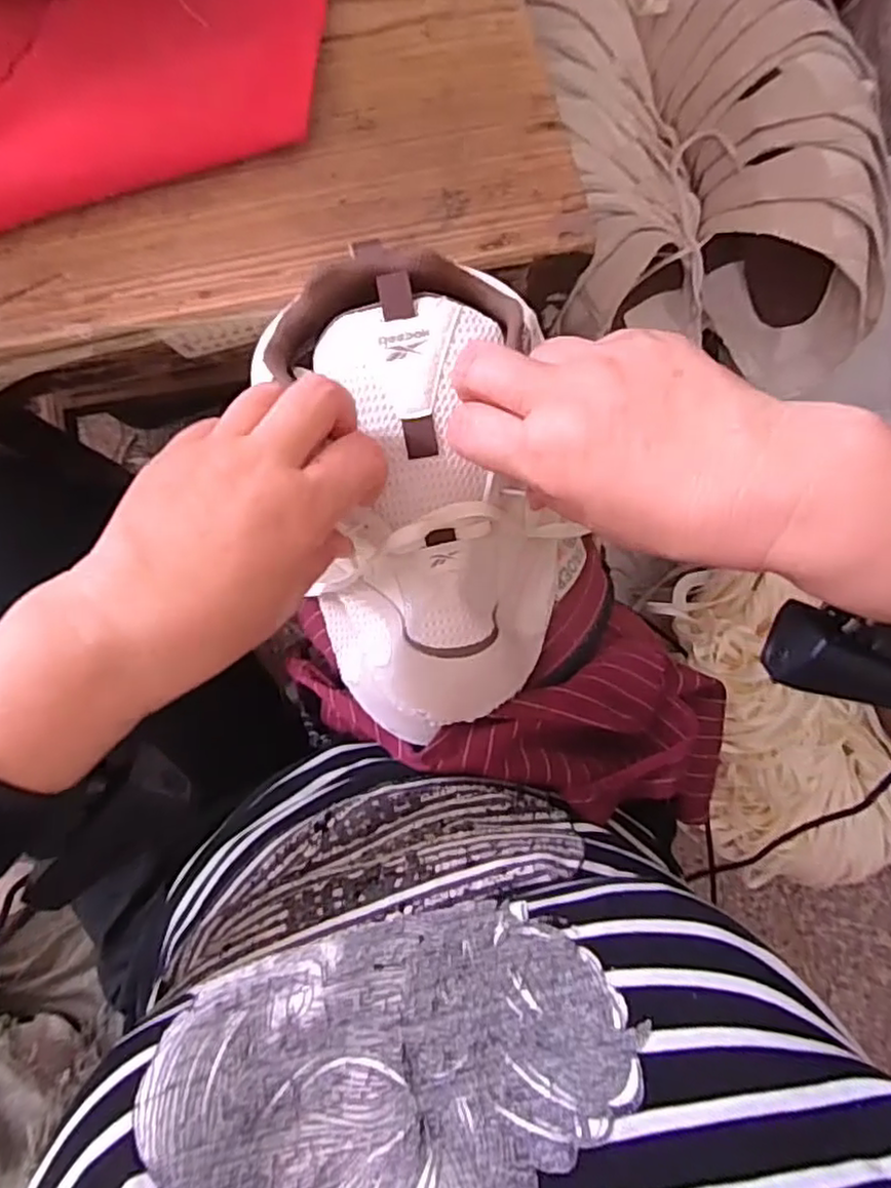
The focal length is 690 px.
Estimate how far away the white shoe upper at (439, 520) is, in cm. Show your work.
Edges: (369, 247), (487, 717)
True size ≈ 26.0 cm
Size in pixels = √((487 − 369)² + (717 − 247)²) = 485 px
Distance from the camera = focal length × true size / size in pixels = 690 × 26.0 / 485 = 37.0 cm
